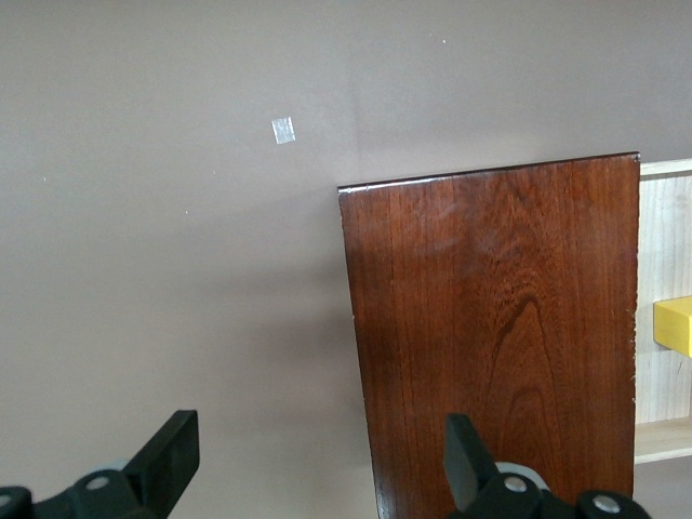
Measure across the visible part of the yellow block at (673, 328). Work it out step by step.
Actual span ~ 5.4 cm
Edges: (673, 300), (673, 348)
Apparent span = 348 - 300 = 48 px
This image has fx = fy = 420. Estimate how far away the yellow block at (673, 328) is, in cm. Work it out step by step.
Distance = focal length * actual span / apparent span = 420 * 5.4 / 48 = 47.2 cm
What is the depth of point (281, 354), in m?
0.591
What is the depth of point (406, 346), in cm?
37.1
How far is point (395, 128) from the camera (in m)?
0.536
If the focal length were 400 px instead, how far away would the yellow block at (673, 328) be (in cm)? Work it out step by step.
Distance = focal length * actual span / apparent span = 400 * 5.4 / 48 = 45.0 cm
